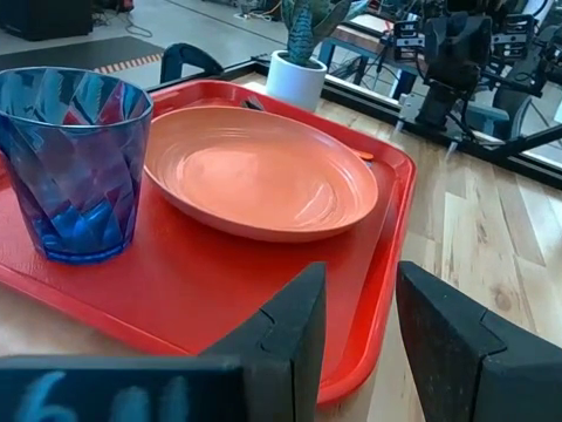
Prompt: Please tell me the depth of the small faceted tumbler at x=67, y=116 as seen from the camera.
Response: 10.3 inches

